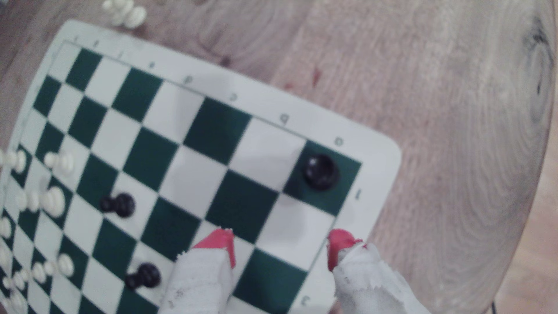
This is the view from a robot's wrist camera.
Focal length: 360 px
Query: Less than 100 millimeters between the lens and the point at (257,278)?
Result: No
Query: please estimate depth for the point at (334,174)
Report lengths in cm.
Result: The camera is 19.2 centimeters from the point at (334,174).
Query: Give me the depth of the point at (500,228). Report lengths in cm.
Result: About 20.3 centimeters.
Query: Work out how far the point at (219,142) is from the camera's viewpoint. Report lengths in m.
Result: The depth is 0.230 meters.
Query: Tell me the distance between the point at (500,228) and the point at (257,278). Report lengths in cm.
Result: Just about 16.8 centimeters.
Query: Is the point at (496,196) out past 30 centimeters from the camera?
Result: No
